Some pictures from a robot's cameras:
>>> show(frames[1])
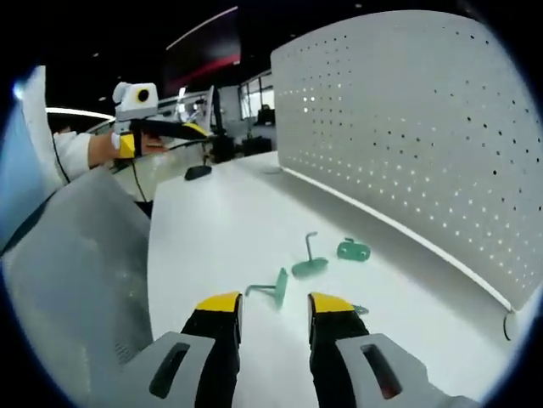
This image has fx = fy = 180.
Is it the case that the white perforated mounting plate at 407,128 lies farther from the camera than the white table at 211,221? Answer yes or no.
No
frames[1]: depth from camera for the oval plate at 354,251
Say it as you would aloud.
Two hundred eight millimetres
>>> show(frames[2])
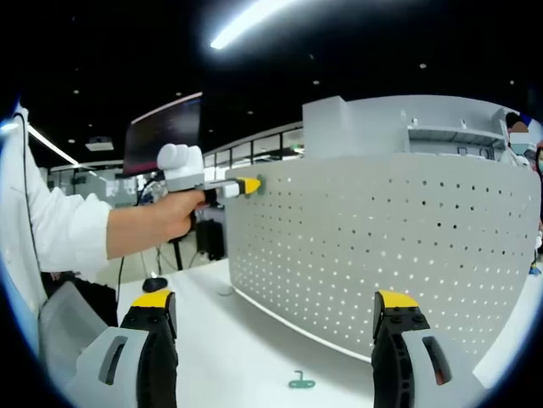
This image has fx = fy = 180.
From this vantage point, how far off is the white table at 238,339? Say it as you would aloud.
Three hundred thirteen millimetres
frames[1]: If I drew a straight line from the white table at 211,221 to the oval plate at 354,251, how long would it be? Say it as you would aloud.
Two hundred forty-three millimetres
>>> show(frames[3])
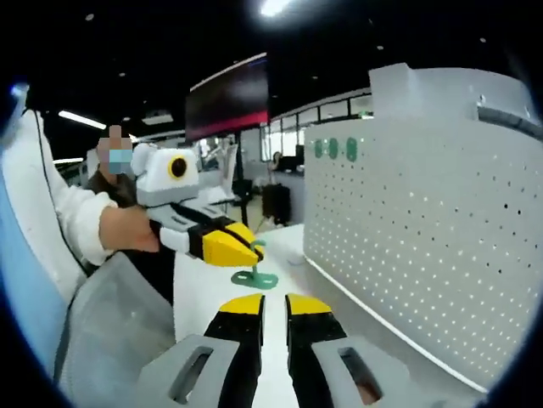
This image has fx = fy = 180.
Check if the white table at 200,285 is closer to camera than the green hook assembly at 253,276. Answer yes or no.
No
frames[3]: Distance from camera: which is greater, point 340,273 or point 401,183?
Point 340,273
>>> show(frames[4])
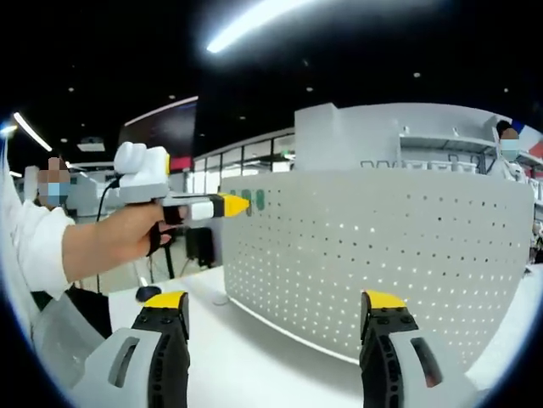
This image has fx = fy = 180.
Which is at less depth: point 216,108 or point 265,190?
Point 265,190
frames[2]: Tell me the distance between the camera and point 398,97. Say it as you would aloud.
One thousand eight hundred eleven millimetres
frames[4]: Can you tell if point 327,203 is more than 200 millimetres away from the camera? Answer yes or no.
Yes
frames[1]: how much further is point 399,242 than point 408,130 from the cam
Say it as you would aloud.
Forty-one millimetres
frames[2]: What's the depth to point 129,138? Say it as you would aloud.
Seven hundred thirty-six millimetres
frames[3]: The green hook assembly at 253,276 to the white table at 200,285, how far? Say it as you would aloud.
Three hundred thirty-nine millimetres
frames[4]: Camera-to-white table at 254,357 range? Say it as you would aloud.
Two hundred seventy-nine millimetres
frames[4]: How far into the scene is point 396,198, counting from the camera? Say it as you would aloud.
Two hundred seven millimetres
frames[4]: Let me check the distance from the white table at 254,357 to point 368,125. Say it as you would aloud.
Two thousand nine hundred seventy millimetres
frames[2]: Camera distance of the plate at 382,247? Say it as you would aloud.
Two hundred nineteen millimetres
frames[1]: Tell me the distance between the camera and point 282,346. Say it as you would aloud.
One hundred twenty-eight millimetres
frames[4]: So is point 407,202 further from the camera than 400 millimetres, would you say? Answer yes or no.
No
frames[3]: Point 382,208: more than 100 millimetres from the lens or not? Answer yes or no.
Yes
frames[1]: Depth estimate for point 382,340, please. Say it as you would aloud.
Forty-nine millimetres
